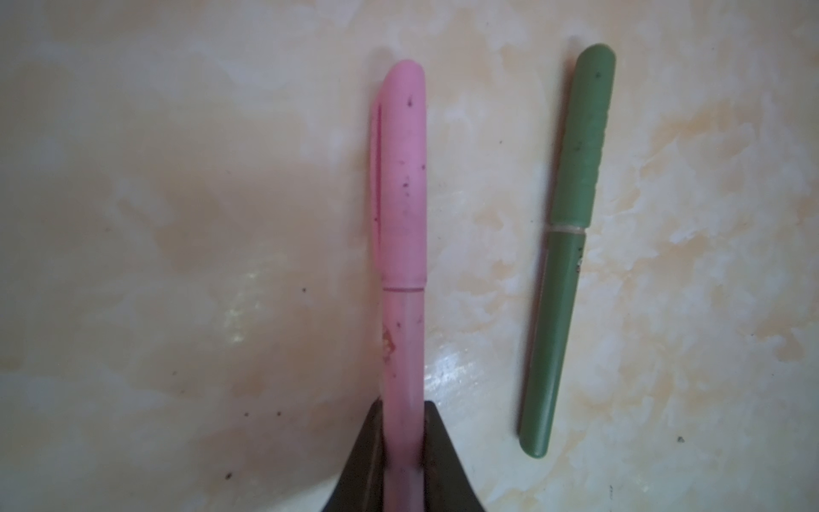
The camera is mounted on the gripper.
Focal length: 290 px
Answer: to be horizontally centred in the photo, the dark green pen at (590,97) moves left.
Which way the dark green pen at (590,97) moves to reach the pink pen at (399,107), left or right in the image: left.
